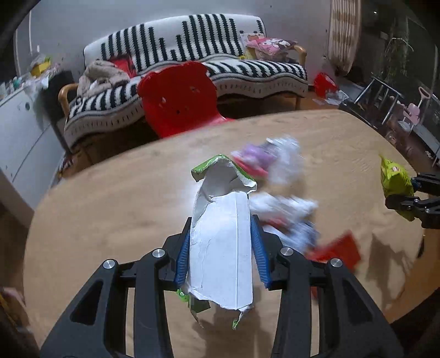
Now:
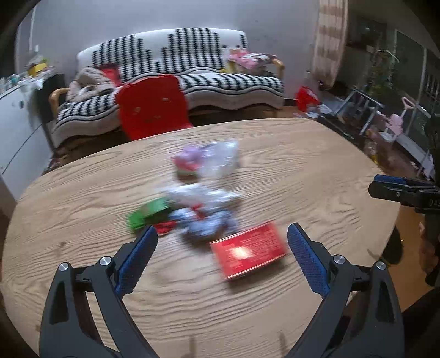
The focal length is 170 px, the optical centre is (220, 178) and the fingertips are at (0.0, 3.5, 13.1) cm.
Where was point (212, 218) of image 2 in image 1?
[297, 232]
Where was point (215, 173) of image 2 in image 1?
[285, 178]
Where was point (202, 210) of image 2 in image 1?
[286, 224]
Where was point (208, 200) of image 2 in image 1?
[291, 214]
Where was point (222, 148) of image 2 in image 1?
[291, 149]
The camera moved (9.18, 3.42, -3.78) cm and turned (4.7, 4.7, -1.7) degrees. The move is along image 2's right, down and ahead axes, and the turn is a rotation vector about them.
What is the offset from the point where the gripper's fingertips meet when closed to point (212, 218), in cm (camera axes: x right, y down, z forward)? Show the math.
Match in image 1: (297, 232)
Lens distortion: too large to triangulate
Estimated depth ≈ 22.7 cm
Right of the camera = (x - centre x) * depth / focal length = (212 - 220) * 22.7 / 170 = -1.1 cm
Down from the camera = (y - centre y) * depth / focal length = (218 - 178) * 22.7 / 170 = 5.3 cm
Offset = (right, down, depth) - fingertips = (-1.1, 5.3, 22.7) - (0.0, 3.5, 13.1) = (-1.1, 1.8, 9.6) cm
Between the fingers? no
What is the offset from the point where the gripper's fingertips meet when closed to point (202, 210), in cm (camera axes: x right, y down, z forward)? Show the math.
Match in image 1: (286, 224)
Lens distortion: too large to triangulate
Estimated depth ≈ 23.8 cm
Right of the camera = (x - centre x) * depth / focal length = (202 - 220) * 23.8 / 170 = -2.5 cm
Down from the camera = (y - centre y) * depth / focal length = (210 - 178) * 23.8 / 170 = 4.5 cm
Offset = (right, down, depth) - fingertips = (-2.5, 4.5, 23.8) - (0.0, 3.5, 13.1) = (-2.5, 1.0, 10.7) cm
Between the fingers? no
